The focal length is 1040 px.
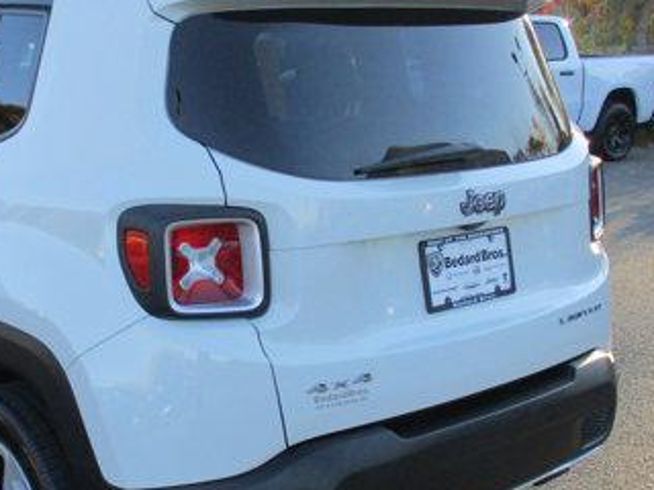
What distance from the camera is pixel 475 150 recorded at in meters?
2.84

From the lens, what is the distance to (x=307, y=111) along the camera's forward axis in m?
2.51

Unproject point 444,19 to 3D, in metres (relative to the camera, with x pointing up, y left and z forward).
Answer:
(0.62, -0.32, 2.97)

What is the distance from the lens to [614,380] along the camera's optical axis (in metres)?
3.22

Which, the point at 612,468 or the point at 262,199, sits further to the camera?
the point at 612,468

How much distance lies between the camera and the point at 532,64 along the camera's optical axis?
325cm

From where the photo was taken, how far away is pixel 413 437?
255 centimetres

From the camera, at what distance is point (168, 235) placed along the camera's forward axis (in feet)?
7.40

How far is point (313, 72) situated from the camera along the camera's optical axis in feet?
8.46

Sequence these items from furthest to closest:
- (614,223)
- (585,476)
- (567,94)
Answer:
1. (567,94)
2. (614,223)
3. (585,476)

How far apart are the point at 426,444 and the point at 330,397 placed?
12.4 inches

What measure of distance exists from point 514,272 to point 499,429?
44cm

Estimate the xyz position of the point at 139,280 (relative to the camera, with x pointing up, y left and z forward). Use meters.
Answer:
(-0.08, 0.41, 2.28)

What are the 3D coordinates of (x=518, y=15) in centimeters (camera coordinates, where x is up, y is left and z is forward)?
(69, -56, 324)

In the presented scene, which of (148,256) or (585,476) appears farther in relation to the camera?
(585,476)

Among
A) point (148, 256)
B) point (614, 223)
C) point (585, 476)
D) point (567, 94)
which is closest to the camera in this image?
point (148, 256)

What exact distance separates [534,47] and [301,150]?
3.80ft

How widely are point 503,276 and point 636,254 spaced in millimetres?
6087

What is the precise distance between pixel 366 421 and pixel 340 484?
0.57 ft

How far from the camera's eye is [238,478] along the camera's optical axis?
2312 millimetres

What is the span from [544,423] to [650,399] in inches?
96.6

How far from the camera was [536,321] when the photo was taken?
291 cm

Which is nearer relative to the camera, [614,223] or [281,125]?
[281,125]
